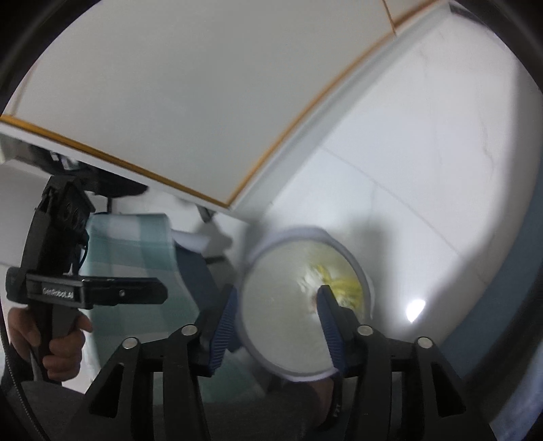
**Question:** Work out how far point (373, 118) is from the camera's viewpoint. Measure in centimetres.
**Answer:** 43

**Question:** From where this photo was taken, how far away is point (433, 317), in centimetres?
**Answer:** 30

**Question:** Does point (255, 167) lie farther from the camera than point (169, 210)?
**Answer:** No

